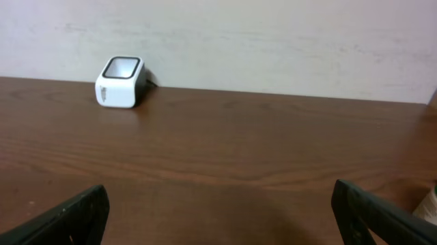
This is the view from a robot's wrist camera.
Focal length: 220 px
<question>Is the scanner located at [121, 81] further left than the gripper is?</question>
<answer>yes</answer>
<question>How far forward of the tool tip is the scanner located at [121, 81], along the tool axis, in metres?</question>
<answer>~0.390 m</answer>
